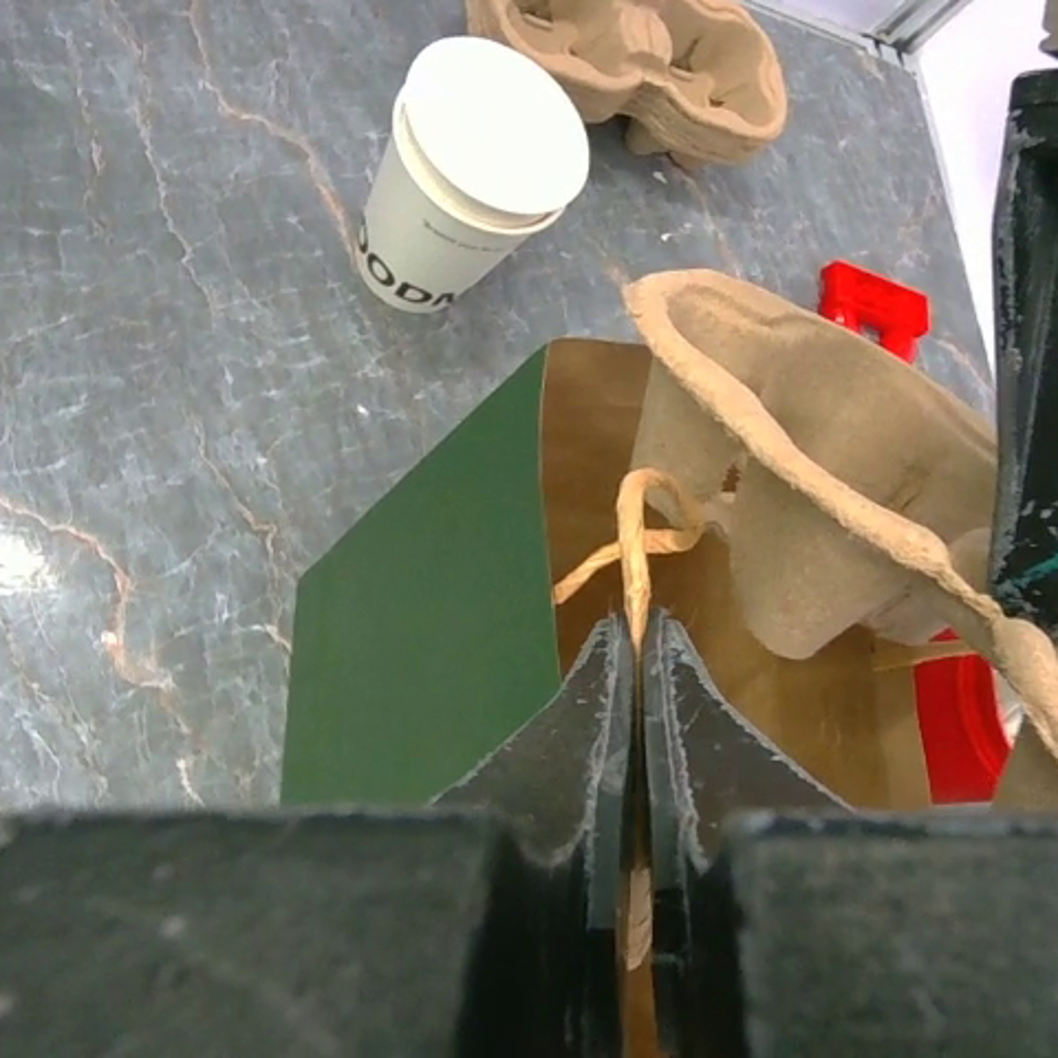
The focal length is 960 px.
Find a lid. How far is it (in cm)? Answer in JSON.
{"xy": [494, 122], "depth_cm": 42.3}
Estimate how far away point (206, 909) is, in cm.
3.2
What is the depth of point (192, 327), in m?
0.454
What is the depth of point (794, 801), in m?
0.080
